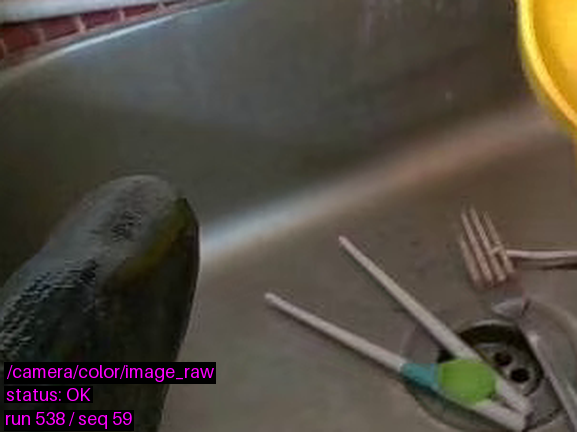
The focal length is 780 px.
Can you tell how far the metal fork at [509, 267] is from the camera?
15.8 inches
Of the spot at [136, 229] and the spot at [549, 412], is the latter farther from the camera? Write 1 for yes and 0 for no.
1
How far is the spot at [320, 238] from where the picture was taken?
17.5 inches
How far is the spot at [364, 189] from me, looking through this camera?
18.1 inches
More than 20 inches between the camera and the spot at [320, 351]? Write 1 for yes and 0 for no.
0
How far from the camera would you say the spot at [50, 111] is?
14.6 inches
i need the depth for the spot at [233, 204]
17.3 inches
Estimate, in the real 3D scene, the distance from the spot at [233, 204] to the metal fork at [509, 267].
6.1 inches
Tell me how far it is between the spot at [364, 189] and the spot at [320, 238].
1.6 inches
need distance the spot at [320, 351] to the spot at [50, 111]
6.7 inches
